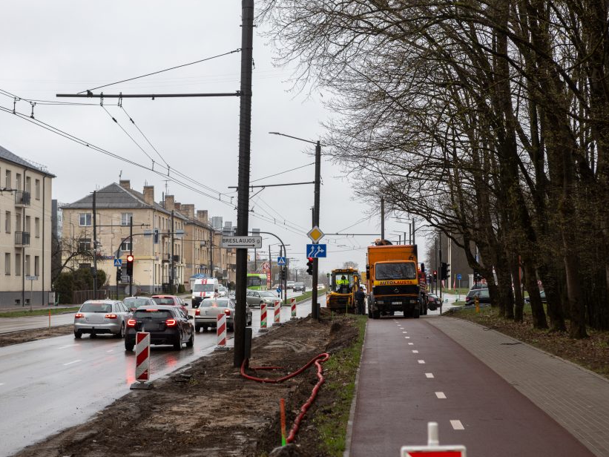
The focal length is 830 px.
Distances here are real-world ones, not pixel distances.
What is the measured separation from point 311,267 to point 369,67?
1957cm

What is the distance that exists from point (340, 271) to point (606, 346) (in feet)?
109

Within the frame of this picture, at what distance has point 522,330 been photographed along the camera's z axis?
27.1 m

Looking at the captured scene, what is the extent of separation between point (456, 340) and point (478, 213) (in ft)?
34.5

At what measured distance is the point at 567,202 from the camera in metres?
19.6

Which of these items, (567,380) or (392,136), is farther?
(392,136)

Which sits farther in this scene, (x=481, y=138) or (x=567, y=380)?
(x=481, y=138)

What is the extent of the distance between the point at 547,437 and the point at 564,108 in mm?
8313

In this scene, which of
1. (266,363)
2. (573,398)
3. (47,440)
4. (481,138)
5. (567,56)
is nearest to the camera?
(47,440)

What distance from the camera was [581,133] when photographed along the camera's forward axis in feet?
60.5

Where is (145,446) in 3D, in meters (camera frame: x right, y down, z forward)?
(-1.91, 2.60, 9.87)

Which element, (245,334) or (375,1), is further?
(245,334)

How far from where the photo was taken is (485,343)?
22419 millimetres

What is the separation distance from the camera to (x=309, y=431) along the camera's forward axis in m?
9.99

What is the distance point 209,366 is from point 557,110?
31.2 feet

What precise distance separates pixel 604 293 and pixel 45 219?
5530 centimetres

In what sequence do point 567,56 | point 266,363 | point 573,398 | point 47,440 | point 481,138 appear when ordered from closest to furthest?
1. point 47,440
2. point 573,398
3. point 567,56
4. point 266,363
5. point 481,138

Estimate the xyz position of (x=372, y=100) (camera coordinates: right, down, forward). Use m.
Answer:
(1.59, -2.98, 19.31)

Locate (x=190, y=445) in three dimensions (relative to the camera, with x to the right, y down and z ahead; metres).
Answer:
(-1.37, 2.60, 9.90)

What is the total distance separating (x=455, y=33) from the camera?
17296mm

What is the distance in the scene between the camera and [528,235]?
24.4 metres

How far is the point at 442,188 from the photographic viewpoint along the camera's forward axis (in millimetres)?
30826

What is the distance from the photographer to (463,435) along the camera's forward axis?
9503 millimetres
